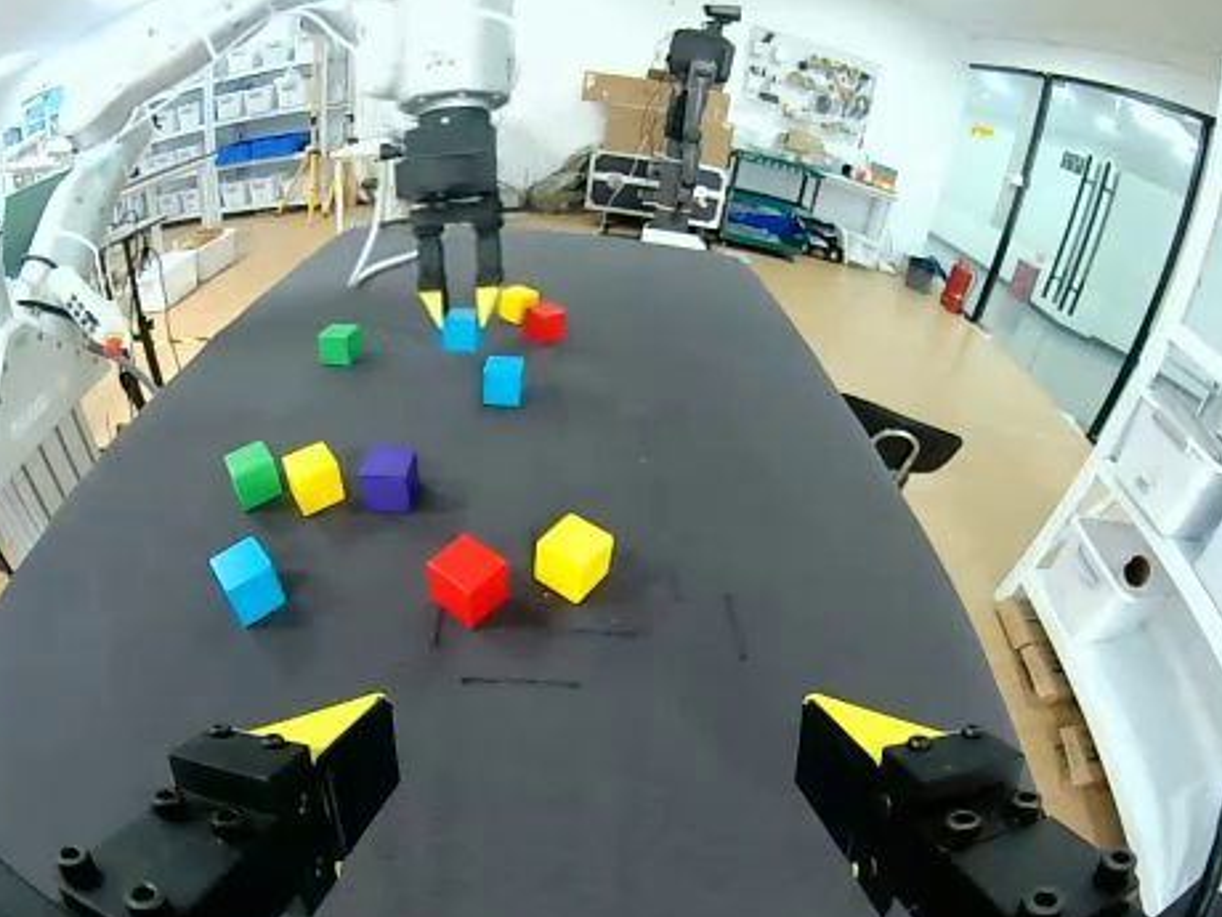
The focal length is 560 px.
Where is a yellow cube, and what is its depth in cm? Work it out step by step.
Location: (575, 554)
Opposite edges: (552, 590), (592, 524)
Apparent size = √((592 - 552)² + (590 - 524)²) = 77 px
Actual size ≈ 4.2 cm
Distance from the camera = focal length · actual size / apparent size = 560 · 4.2 / 77 = 30.5 cm
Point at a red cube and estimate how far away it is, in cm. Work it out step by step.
Location: (468, 572)
Opposite edges: (440, 550), (499, 608)
Apparent size = √((499 - 440)² + (608 - 550)²) = 83 px
Actual size ≈ 4.3 cm
Distance from the camera = focal length · actual size / apparent size = 560 · 4.3 / 83 = 29.0 cm
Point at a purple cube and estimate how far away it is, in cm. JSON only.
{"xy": [391, 466], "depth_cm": 32.2}
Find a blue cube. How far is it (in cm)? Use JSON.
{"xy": [243, 567], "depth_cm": 24.4}
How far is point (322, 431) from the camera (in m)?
0.39
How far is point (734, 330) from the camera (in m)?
0.62
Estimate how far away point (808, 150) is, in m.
3.79
